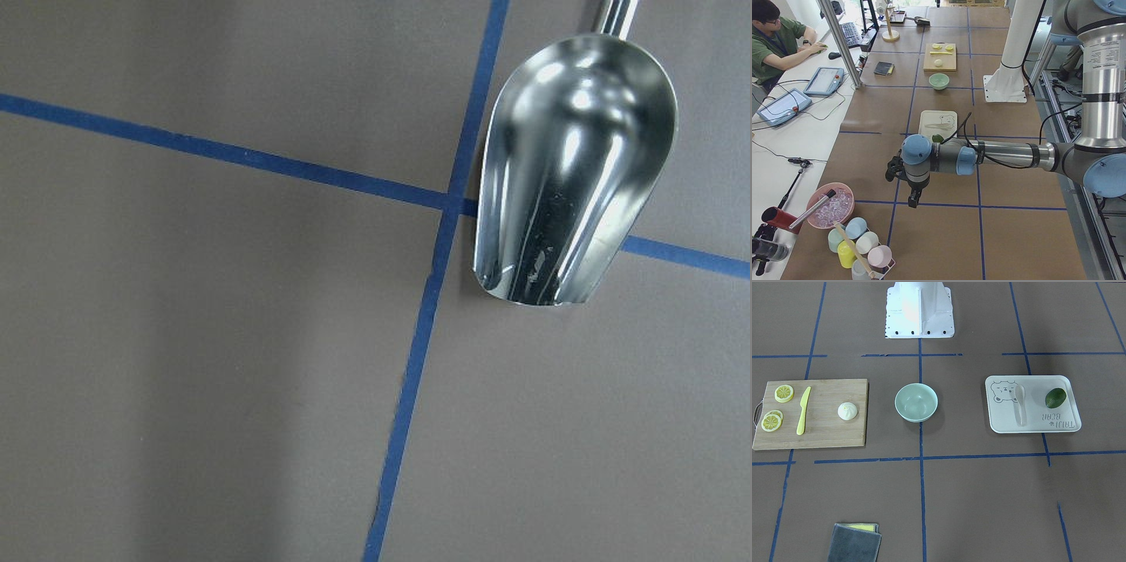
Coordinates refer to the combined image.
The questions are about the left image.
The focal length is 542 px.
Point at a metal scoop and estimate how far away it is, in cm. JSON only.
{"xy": [574, 163], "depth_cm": 29.4}
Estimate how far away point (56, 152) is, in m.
0.32
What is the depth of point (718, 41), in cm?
32.1
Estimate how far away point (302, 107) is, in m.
0.32
